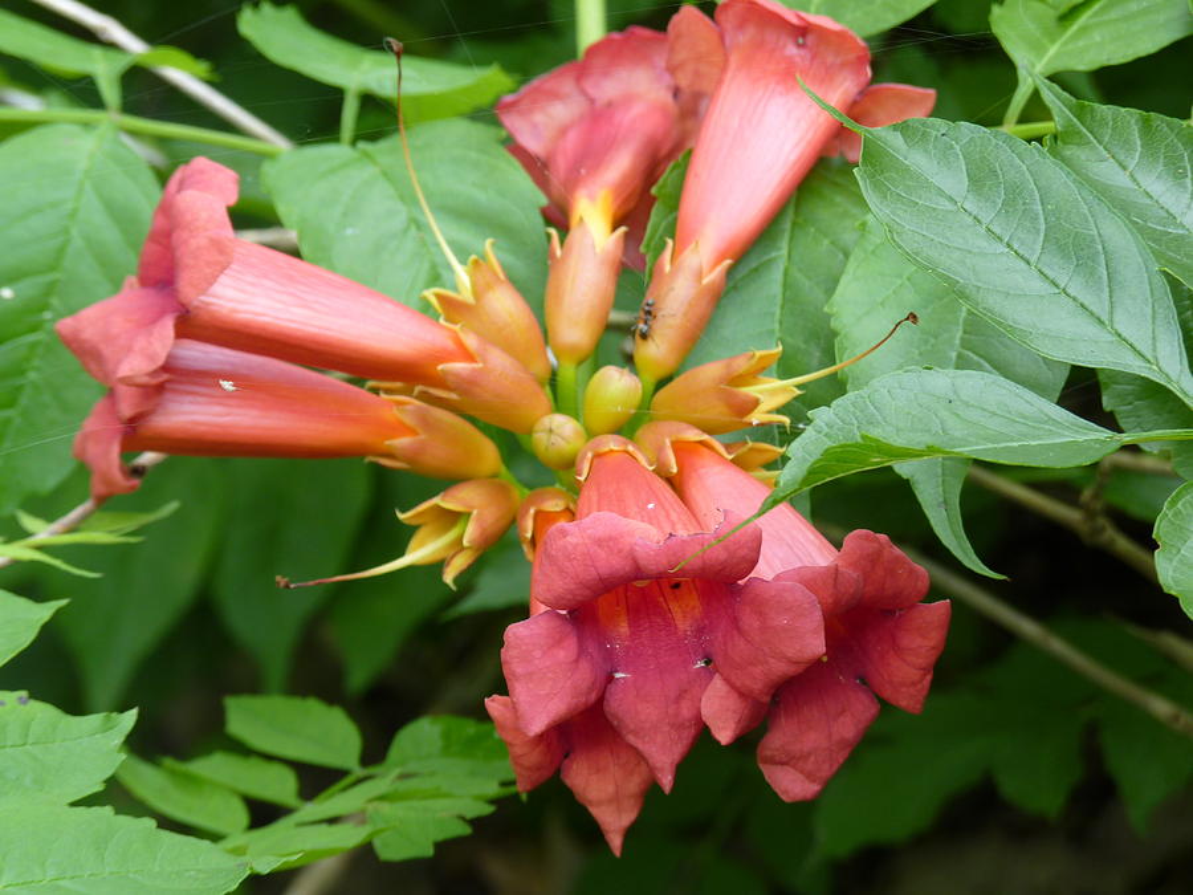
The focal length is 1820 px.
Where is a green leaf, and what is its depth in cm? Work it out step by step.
Pixel: (925, 344)
Opposite edges: (870, 222), (1000, 577)
Size in the image = sqrt((1000 - 870)^2 + (577 - 222)^2) = 378 px
Real size ≈ 5.9 cm
Distance from the camera = focal length * real size / size in the image = 1820 * 5.9 / 378 = 28.4 cm
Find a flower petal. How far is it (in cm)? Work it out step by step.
Pixel: (631, 557)
Opposite edges: (536, 565), (758, 546)
Size in the image = sqrt((758 - 536)^2 + (565 - 546)^2) = 223 px
Real size ≈ 3.1 cm
Distance from the camera = focal length * real size / size in the image = 1820 * 3.1 / 223 = 25.3 cm
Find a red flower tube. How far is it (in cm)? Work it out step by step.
Pixel: (269, 419)
Opposite edges: (94, 411), (488, 439)
Size in the image = sqrt((488 - 94)^2 + (439 - 411)^2) = 395 px
Real size ≈ 6.6 cm
Distance from the camera = focal length * real size / size in the image = 1820 * 6.6 / 395 = 30.4 cm
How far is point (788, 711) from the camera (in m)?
0.269
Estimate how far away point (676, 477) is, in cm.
29.1
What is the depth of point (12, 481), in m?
0.339
